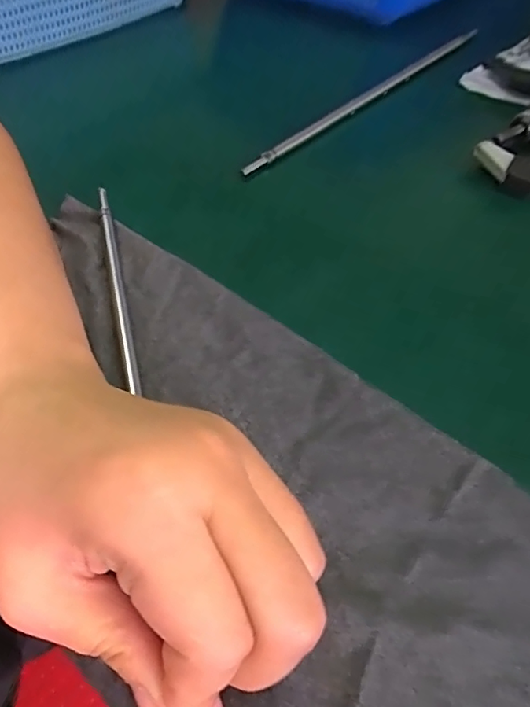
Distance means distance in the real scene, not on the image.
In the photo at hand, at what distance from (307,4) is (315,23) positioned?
0.018 m

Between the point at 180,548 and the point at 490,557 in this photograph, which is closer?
the point at 180,548

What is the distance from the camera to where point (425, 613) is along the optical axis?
158mm

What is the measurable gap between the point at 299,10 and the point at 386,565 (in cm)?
50.4

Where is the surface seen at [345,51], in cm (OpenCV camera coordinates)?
(6.3, -27.0, 49.7)

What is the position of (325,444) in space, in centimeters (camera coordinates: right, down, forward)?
(1.9, 3.4, 19.1)

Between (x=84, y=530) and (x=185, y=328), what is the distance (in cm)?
12.5

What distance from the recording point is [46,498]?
11.4 cm

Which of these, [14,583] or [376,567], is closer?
[14,583]

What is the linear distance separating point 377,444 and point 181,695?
0.107 metres

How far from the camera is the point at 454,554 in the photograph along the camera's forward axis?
0.171 meters

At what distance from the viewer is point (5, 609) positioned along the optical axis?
0.396ft

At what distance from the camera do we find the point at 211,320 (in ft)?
0.742

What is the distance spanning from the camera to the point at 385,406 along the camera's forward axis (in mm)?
201

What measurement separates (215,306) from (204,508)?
13.2cm

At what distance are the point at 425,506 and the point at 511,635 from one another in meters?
0.041

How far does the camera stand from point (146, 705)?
4.86 inches

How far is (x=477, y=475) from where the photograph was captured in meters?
0.185

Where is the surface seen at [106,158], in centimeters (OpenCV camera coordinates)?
(-19.5, -22.8, 58.8)

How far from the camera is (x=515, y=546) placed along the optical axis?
17.4cm

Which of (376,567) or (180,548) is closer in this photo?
(180,548)
